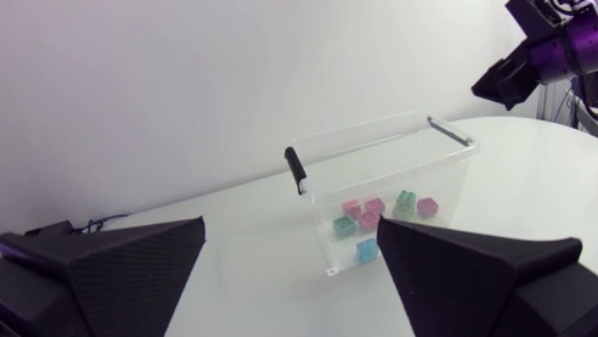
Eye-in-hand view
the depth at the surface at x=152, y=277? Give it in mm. It's roughly 65mm from the lens.
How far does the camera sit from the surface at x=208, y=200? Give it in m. Roughly 0.69m from the viewpoint.
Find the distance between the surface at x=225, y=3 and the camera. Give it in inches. I'd estimate 21in.
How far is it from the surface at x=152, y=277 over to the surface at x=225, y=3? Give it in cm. Roughly 64cm in a straight line.
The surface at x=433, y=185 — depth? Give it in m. Estimated at 0.37m.
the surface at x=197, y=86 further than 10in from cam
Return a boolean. True
